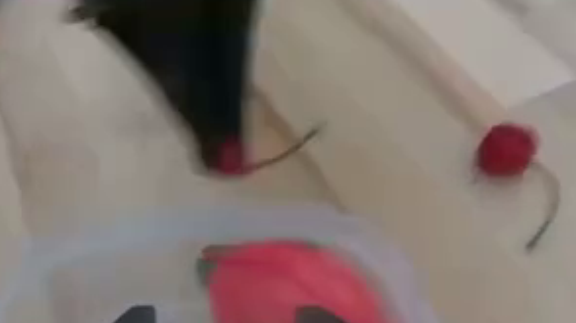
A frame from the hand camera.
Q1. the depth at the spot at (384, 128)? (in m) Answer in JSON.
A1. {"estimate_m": 0.322}

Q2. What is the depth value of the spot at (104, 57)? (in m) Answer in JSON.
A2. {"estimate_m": 0.367}

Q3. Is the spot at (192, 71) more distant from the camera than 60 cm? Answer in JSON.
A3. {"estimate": false}

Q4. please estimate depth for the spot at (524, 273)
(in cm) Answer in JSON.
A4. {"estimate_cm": 27.0}

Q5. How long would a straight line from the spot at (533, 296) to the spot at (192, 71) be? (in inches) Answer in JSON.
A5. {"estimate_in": 6.2}

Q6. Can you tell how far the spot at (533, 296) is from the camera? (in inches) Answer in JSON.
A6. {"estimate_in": 10.3}

